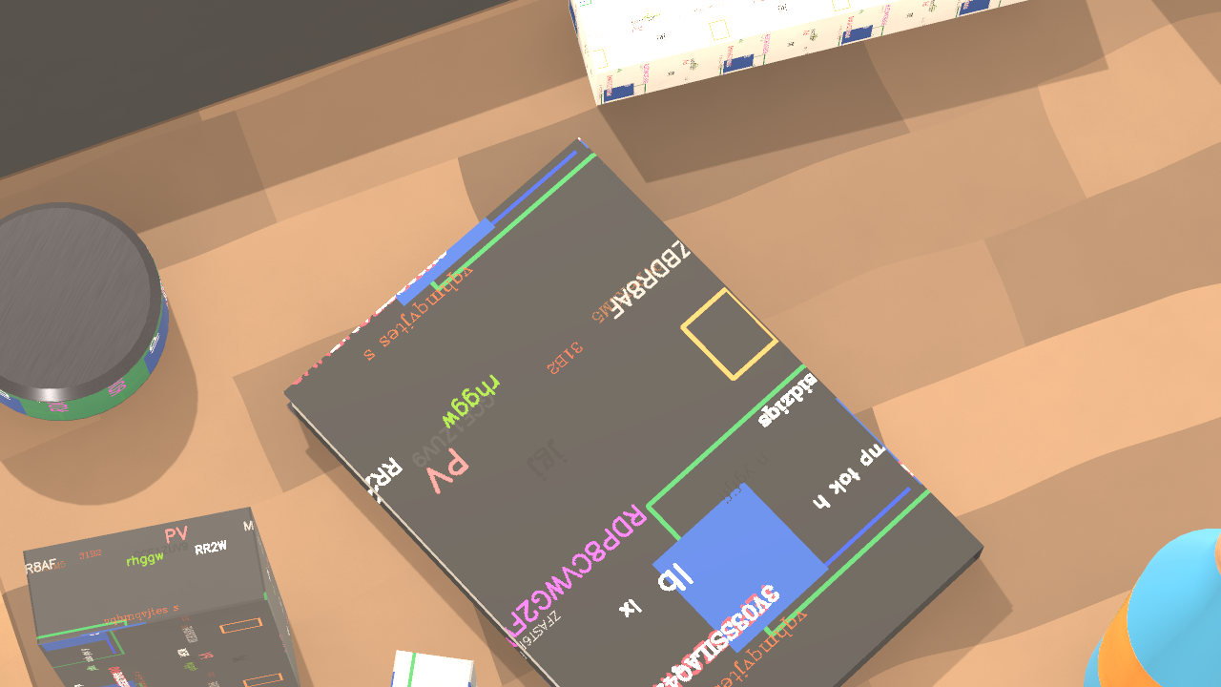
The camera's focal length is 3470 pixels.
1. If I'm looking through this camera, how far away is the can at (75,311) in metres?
1.39
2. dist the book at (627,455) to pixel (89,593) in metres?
0.26
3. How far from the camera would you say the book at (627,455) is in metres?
1.39
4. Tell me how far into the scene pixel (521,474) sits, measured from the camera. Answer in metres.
1.39
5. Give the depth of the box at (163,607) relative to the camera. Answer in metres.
1.22
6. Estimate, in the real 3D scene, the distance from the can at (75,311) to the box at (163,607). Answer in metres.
0.21
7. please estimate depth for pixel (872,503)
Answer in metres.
1.39
